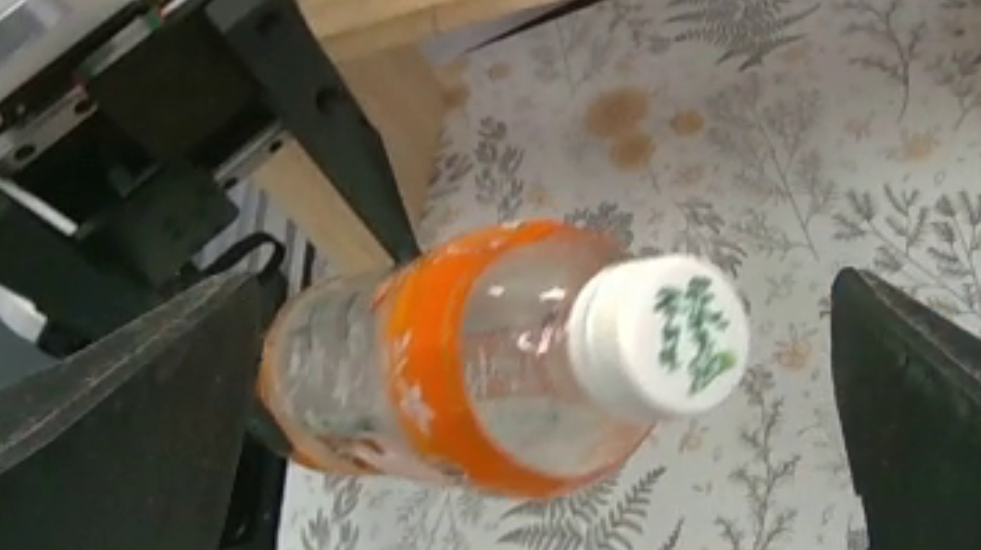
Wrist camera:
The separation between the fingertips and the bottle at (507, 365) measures 7 cm.
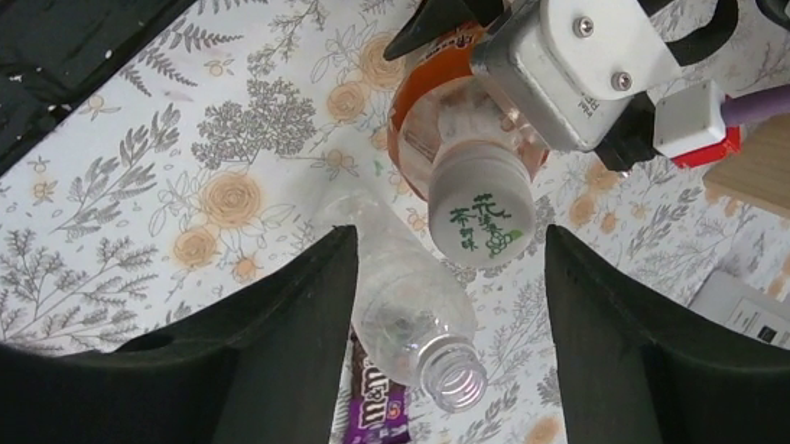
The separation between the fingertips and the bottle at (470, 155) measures 3 cm.
